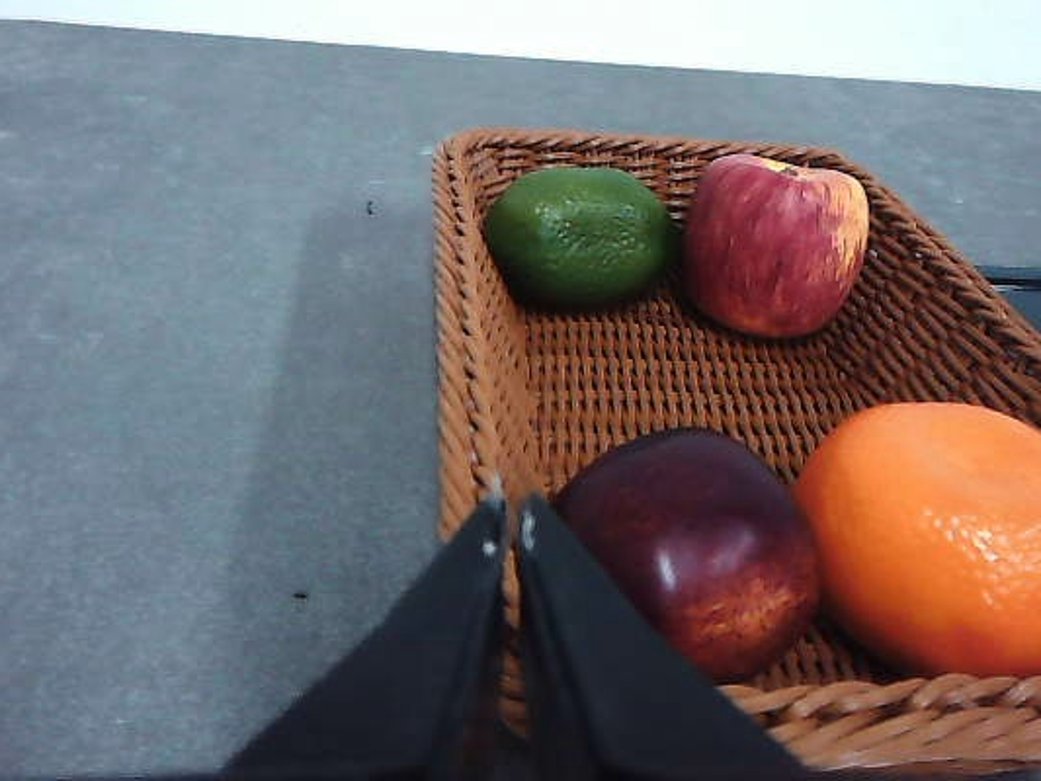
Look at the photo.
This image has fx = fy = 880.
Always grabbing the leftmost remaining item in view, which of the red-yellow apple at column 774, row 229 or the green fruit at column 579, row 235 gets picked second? The red-yellow apple.
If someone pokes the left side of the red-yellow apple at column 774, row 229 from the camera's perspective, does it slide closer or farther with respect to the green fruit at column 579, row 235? Farther.
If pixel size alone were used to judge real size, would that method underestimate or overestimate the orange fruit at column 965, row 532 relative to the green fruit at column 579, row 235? Overestimate.
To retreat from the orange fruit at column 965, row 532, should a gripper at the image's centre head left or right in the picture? Left.
